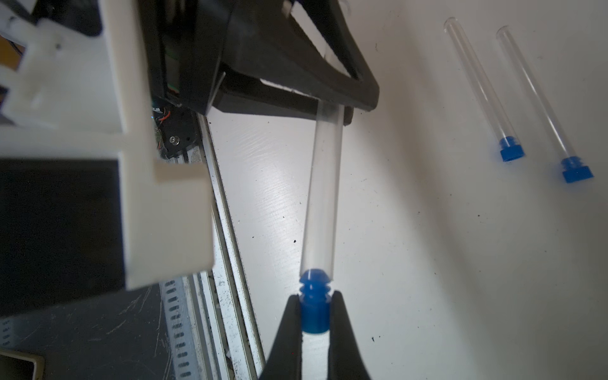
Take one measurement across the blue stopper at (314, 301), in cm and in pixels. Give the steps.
Real span: about 1.3 cm
Edge pixels: (300, 301), (330, 301)
Span in the image = 330 - 300 = 30 px
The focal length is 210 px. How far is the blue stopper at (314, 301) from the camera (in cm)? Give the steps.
Depth = focal length * real span / span in the image = 210 * 1.3 / 30 = 9.1 cm
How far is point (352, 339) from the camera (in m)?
0.070
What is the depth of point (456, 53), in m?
0.237
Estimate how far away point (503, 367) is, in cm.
19.4
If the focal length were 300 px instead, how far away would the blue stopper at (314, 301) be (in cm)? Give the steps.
Depth = focal length * real span / span in the image = 300 * 1.3 / 30 = 13.0 cm
